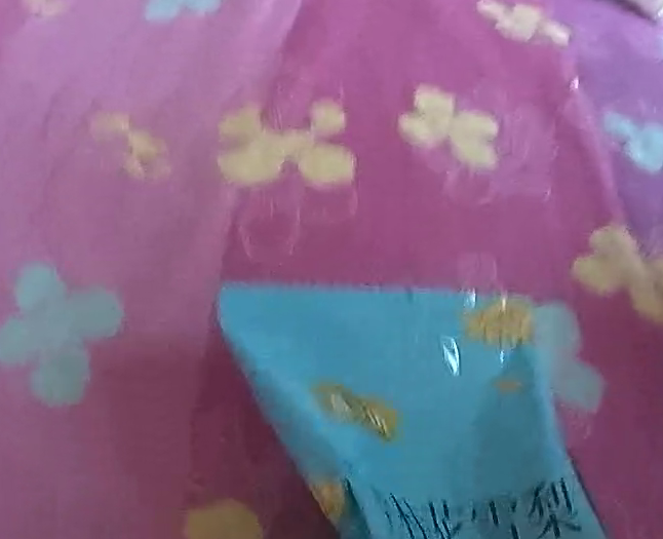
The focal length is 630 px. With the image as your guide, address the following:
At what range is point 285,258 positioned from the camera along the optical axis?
0.561 ft

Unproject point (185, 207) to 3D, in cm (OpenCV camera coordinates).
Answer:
(-4.2, -1.9, 17.9)

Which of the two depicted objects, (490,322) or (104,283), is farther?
(104,283)

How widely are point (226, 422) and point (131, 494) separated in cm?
2.7

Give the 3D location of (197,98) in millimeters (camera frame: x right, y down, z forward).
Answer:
(-47, -60, 210)

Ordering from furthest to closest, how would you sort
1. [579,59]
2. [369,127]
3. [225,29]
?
[579,59] > [225,29] > [369,127]

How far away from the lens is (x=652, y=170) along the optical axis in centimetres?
22.5

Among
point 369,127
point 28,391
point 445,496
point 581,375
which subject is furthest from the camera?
point 369,127

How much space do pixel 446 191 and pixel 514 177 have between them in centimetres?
2.7

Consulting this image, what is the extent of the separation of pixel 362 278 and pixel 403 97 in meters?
0.087

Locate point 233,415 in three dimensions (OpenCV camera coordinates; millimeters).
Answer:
(-23, 32, 141)

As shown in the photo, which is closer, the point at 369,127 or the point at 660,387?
the point at 660,387

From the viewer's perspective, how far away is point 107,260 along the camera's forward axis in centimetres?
16.4

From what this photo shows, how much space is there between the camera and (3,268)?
0.160 meters

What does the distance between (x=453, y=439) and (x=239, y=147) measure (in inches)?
4.60

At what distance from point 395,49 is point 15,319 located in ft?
0.561

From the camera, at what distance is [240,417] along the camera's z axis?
0.141m

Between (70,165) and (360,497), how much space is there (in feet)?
0.449

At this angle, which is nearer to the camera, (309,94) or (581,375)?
(581,375)

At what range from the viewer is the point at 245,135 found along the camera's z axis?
20.0 centimetres

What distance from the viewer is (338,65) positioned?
9.11 inches

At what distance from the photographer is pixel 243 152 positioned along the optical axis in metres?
0.195

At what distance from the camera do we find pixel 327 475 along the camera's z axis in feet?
0.381
